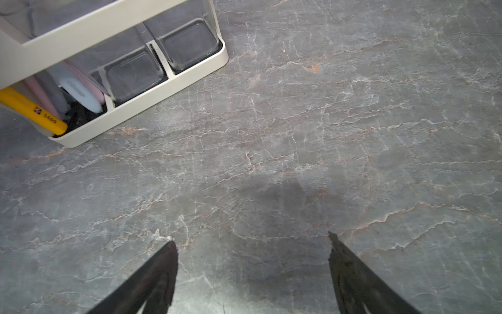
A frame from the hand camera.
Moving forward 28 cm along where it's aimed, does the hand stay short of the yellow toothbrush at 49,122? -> No
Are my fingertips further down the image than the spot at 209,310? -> No.
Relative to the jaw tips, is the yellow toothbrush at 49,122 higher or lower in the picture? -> The yellow toothbrush at 49,122 is higher in the picture.
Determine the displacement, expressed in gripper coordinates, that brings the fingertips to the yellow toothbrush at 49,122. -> Using the gripper's own axes, the move from the fingertips to the yellow toothbrush at 49,122 is 21.9 cm to the left, 3.0 cm up and 11.7 cm forward.
